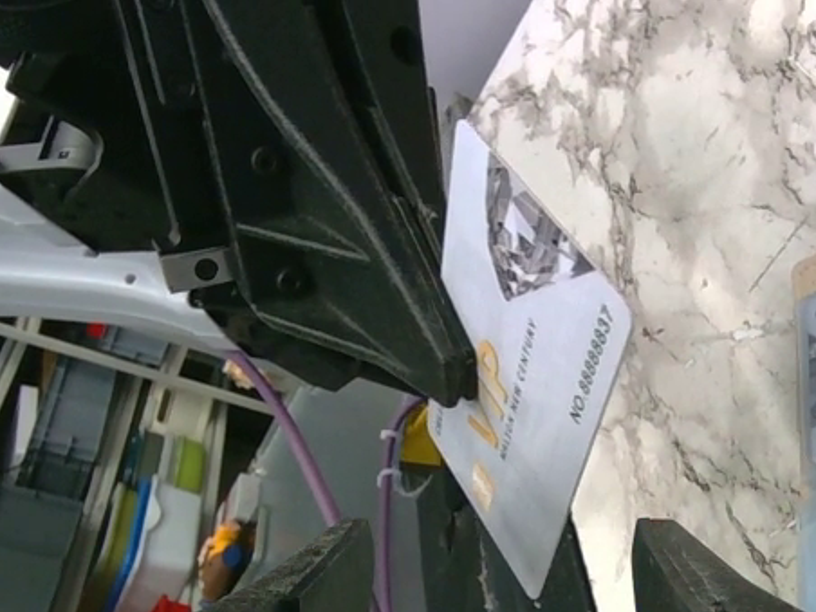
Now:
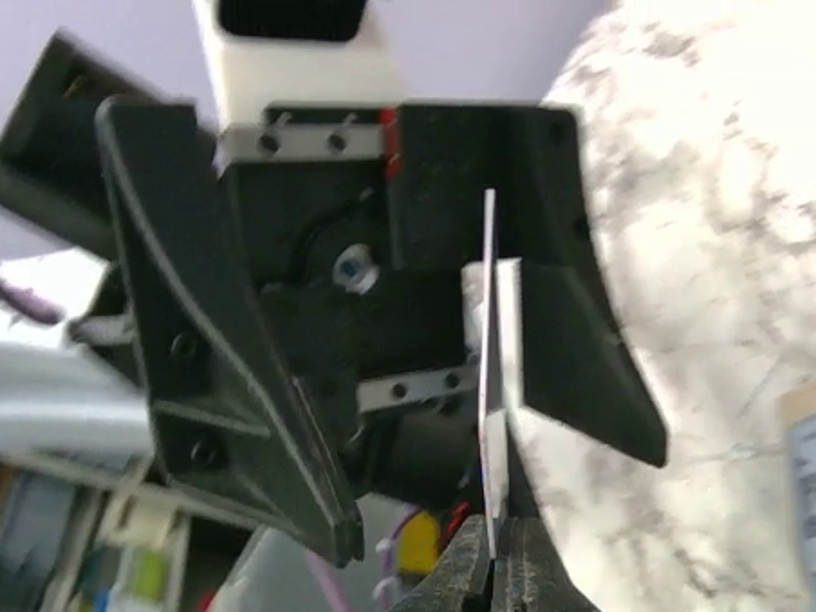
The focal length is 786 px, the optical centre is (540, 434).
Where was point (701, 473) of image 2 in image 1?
[704, 355]
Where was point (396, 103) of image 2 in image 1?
out of view
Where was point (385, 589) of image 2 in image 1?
[387, 478]
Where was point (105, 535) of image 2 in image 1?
[147, 424]
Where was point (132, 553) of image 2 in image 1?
[173, 442]
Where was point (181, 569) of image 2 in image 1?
[219, 458]
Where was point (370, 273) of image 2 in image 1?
hidden
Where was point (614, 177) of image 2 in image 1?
[633, 26]
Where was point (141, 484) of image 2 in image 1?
[180, 374]
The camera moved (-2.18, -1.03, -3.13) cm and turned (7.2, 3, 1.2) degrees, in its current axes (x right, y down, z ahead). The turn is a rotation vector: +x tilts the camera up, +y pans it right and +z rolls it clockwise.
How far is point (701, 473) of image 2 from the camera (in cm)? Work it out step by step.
In image 1: (704, 355)
Lens distortion: small
With the camera's turn undone = (704, 355) rotated by (-7.2, -3, -1.2) degrees = (660, 451)
Shift in x = 660 - 701 = -41 px
Pixels from centre = 660 - 540 = 120 px
Depth = (focal length · move right - pixels from centre · move ahead) / shift = (786 · (-2.18) - 120 · (-3.13)) / (-41) = (-1713.48 - (-375.6)) / (-41) = -1337.88 / (-41) = 32.6 cm
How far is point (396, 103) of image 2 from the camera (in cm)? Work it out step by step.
In image 1: out of view, so can't triangulate
Depth by eye ≈ 23.8 cm
